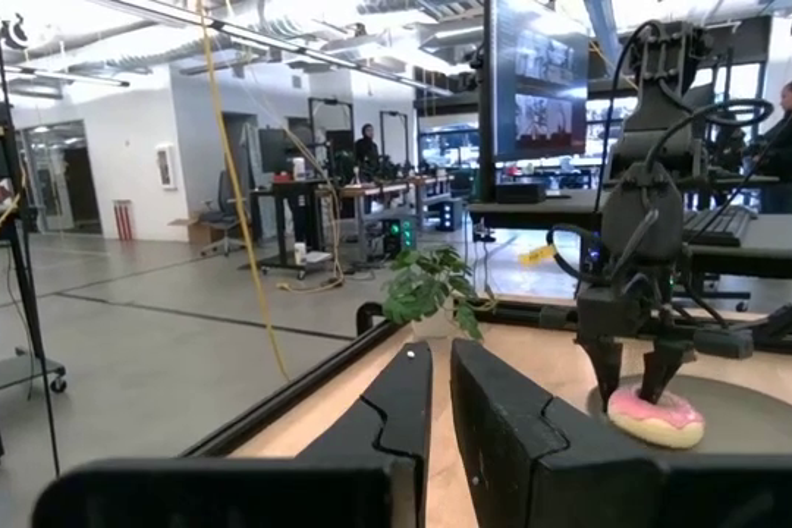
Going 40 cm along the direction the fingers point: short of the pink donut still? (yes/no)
no
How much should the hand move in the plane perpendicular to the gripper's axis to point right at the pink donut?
right by 22.7 cm, down by 21.0 cm
